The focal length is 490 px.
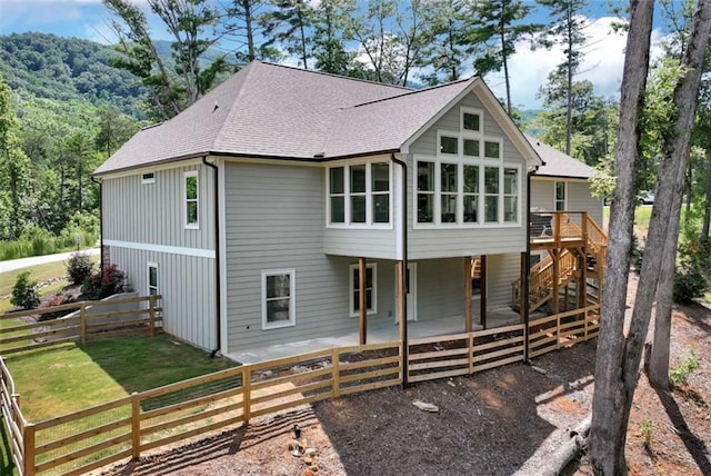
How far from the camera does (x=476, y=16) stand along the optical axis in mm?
29969

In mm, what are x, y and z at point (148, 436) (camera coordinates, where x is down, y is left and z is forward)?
(3033, 3169, 7555)

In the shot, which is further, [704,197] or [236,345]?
[704,197]

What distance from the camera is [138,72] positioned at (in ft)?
90.3

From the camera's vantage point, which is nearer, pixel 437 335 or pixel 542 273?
pixel 437 335

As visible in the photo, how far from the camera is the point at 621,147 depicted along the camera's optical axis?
9.05m

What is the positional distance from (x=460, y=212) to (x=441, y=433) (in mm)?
5392

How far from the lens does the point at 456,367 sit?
38.9 ft

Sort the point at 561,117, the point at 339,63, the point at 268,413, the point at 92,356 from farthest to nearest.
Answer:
the point at 561,117
the point at 339,63
the point at 92,356
the point at 268,413

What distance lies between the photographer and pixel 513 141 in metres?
13.2

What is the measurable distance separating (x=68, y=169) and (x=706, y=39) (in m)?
44.4

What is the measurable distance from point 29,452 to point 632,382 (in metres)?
9.63

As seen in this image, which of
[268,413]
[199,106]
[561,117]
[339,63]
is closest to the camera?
[268,413]

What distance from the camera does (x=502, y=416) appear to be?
990 centimetres

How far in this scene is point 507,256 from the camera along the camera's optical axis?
1816 cm

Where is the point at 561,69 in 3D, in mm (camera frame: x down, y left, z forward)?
(-11629, -14239, 34125)

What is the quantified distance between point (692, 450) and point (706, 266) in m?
18.6

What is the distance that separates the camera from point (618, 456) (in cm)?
909

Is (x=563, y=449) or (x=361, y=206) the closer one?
(x=563, y=449)

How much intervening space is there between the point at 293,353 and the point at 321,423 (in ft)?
10.7

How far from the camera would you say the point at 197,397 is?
8930 mm

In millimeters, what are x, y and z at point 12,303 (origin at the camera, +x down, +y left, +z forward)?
(2151, 11341, 16344)

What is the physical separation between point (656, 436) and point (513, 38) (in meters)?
25.2
